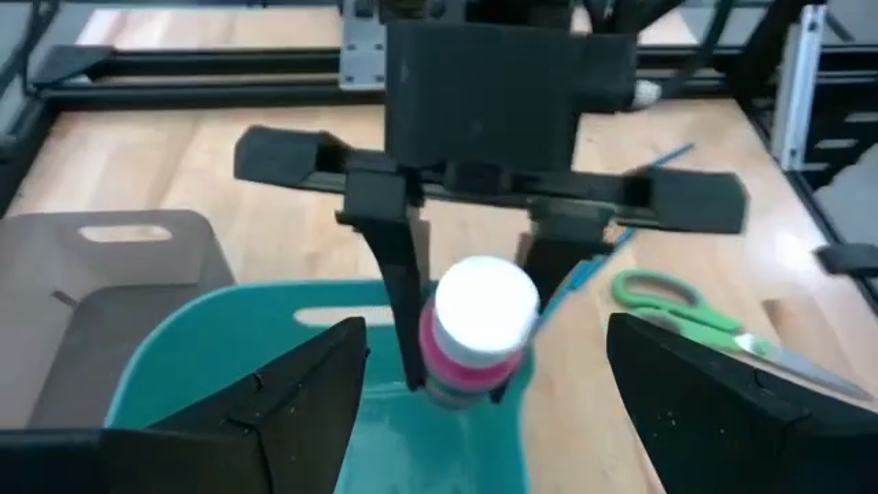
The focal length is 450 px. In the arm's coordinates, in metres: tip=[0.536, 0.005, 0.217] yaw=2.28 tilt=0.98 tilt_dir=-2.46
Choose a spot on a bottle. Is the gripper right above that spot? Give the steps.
Bottle: pixel (473, 330)
Where the gripper would land: (480, 342)
Offset right in the image ≈ -0.002 m
Offset up in the image ≈ 0.004 m
Image right, in the arm's axes = (cos(yaw), sin(yaw)) = (cos(2.28), sin(2.28)) = (-0.651, 0.759)
Image up, in the arm's axes = (-sin(yaw), cos(yaw)) = (-0.759, -0.651)
Move = offset right × image right + offset up × image up = -0.002 × (-0.651, 0.759) + 0.004 × (-0.759, -0.651) = (-0.002, -0.004) m
New position = tip + move = (0.536, 0.005) + (-0.002, -0.004) = (0.534, 0.001) m
Length of the move = √((-0.002)² + (-0.004)²) = 0.004 m
Lined up (within 0.02 m)? 0.004 < 0.02, so yes
